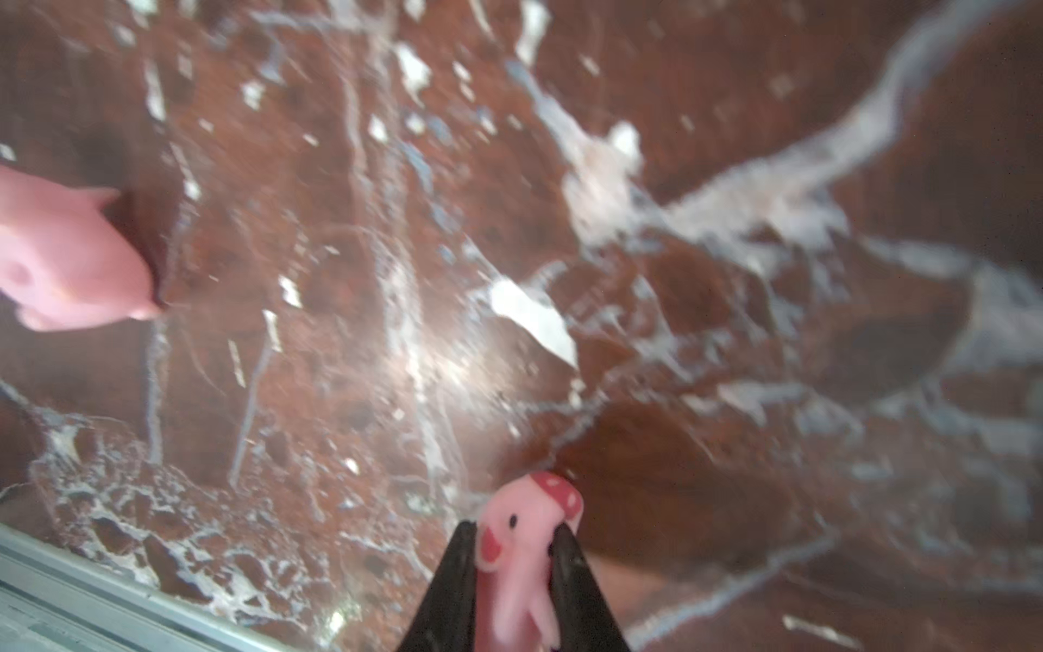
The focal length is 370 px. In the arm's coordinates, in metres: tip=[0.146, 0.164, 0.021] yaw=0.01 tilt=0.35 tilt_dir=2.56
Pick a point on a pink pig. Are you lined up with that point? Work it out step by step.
Pink pig: pixel (522, 512)
Where the gripper would land: (504, 538)
Offset right in the picture: about 0.006 m
Offset up in the picture: about 0.011 m
Picture right, in the arm's axes = (cos(yaw), sin(yaw)) = (cos(0.01), sin(0.01)) = (1.000, 0.010)
Picture up, in the arm's axes = (-sin(yaw), cos(yaw)) = (-0.010, 1.000)
Move = offset right * picture right + offset up * picture up = 0.006 * (1.000, 0.010) + 0.011 * (-0.010, 1.000) = (0.006, 0.011) m
Target = tip + move = (0.146, 0.164) + (0.006, 0.011) = (0.152, 0.175) m
Length of the move = sqrt(0.006^2 + 0.011^2) = 0.013 m
Lined up (within 0.02 m)? 0.013 < 0.02, so yes
